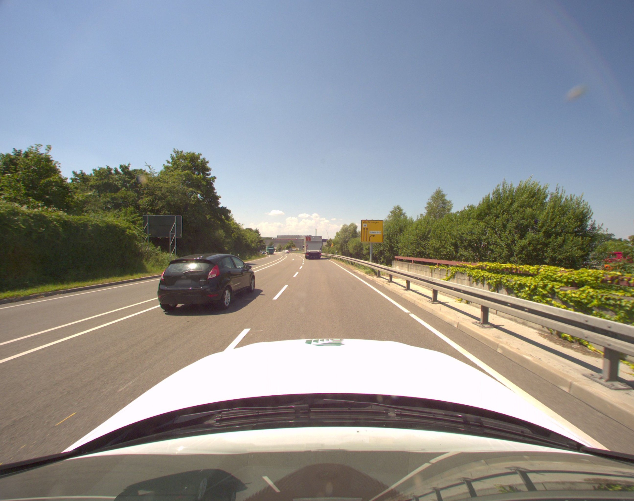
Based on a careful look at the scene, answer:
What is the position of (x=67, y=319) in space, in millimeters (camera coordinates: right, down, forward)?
(-5861, 1598, 5474)

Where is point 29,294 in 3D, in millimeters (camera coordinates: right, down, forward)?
(-9721, 1505, 7893)

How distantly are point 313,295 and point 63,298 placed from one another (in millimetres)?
8460

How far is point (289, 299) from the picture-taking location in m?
7.35

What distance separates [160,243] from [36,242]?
46.0 ft

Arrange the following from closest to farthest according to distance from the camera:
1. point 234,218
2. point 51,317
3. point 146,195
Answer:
point 51,317 → point 146,195 → point 234,218

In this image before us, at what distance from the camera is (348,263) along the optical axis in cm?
2473

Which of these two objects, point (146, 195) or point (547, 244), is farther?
point (146, 195)

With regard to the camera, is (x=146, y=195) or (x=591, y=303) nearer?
(x=591, y=303)

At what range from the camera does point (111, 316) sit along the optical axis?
570cm

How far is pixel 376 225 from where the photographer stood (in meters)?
21.1

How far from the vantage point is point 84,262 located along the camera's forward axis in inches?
485

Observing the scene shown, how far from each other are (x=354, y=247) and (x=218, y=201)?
3830 centimetres

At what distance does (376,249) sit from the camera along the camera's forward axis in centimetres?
3745

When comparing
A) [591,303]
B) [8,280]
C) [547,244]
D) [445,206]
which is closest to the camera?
[591,303]

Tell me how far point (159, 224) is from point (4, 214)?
10.4m

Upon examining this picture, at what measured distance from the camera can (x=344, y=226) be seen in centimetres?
7107

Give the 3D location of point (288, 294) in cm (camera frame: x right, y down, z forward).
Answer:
(-113, 155, 823)

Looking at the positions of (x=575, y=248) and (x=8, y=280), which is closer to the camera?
(x=8, y=280)

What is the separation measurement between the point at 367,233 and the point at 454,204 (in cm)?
1423

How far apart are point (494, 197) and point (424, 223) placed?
1100cm

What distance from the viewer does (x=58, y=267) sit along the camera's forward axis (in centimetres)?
1110

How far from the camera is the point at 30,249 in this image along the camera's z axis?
10.1 meters
